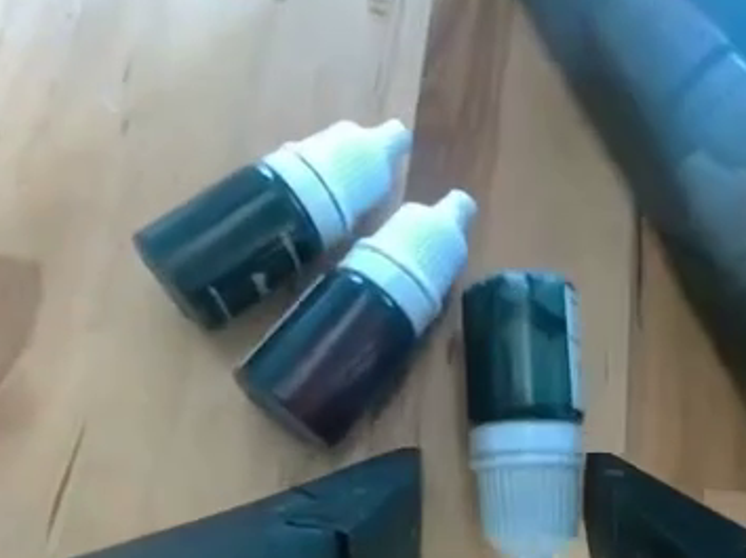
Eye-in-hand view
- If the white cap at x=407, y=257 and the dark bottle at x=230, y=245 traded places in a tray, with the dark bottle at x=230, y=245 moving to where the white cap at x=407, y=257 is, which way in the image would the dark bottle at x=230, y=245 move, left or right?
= right
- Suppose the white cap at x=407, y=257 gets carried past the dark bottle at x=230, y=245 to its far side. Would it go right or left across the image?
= left
